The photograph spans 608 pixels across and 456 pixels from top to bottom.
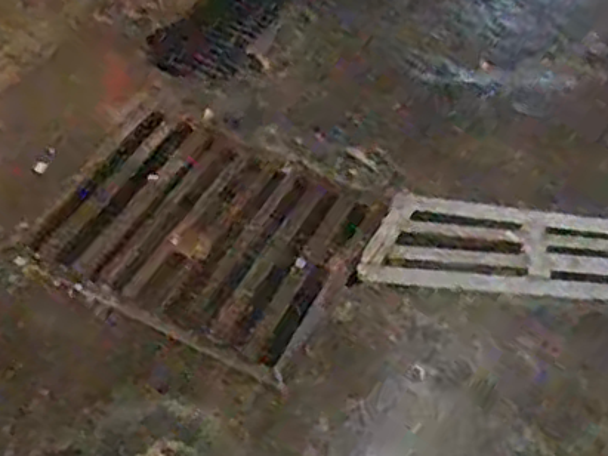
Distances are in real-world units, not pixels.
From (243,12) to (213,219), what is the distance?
3.058 ft

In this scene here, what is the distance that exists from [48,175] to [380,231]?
2.587ft

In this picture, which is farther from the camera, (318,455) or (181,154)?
(181,154)

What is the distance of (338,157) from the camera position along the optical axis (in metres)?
2.161

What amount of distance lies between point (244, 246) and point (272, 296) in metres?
0.154

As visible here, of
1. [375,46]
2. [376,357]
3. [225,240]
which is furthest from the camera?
[375,46]

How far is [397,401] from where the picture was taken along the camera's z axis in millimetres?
1675

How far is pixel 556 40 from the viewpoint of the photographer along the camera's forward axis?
8.547 ft

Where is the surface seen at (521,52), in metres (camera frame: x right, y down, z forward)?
(0.659, -0.531, 2.625)

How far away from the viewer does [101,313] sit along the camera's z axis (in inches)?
69.82

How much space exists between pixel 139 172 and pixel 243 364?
58.3 cm

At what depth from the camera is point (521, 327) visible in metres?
1.857

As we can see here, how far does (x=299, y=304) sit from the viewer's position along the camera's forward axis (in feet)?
6.109

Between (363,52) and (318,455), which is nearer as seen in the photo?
(318,455)

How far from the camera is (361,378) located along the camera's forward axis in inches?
67.66

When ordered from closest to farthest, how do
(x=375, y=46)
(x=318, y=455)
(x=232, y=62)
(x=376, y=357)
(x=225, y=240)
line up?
(x=318, y=455)
(x=376, y=357)
(x=225, y=240)
(x=232, y=62)
(x=375, y=46)

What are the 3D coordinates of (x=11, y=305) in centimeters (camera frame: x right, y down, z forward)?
(-59.7, 15.8, 175.5)

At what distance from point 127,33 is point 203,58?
0.225 meters

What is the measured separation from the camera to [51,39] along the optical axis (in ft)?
7.918

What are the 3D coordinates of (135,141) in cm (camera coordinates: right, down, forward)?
(-41.5, -21.3, 212.2)

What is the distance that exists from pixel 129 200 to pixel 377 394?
73.5 centimetres

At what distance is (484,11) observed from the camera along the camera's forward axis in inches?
107.41

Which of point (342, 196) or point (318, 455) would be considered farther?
point (342, 196)
